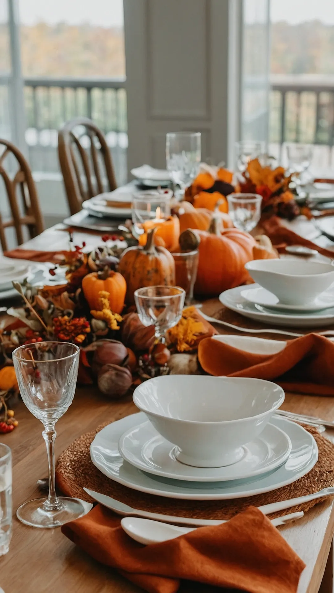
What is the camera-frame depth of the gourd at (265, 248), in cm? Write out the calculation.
Edges: (252, 253), (278, 253)
Physical span across the view ≈ 5.2 cm
Span in pixels = 278 − 252 = 26 px
Focal length ≈ 670 px
Distance = focal length × physical span / span in pixels = 670 × 5.2 / 26 = 134.0 cm
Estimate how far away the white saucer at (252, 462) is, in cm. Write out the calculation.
Edges: (117, 447), (291, 451)
Physical span across the view ≈ 17.0 cm
Span in pixels = √((291 − 117)² + (451 − 447)²) = 174 px
Distance = focal length × physical span / span in pixels = 670 × 17.0 / 174 = 65.5 cm
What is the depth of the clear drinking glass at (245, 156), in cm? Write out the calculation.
Edges: (241, 141), (241, 172)
Physical span across the view ≈ 10.4 cm
Span in pixels = 172 − 141 = 31 px
Distance = focal length × physical span / span in pixels = 670 × 10.4 / 31 = 224.8 cm
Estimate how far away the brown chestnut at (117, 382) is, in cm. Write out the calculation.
Edges: (97, 380), (132, 380)
Physical span across the view ≈ 4.6 cm
Span in pixels = 132 − 97 = 35 px
Distance = focal length × physical span / span in pixels = 670 × 4.6 / 35 = 88.1 cm
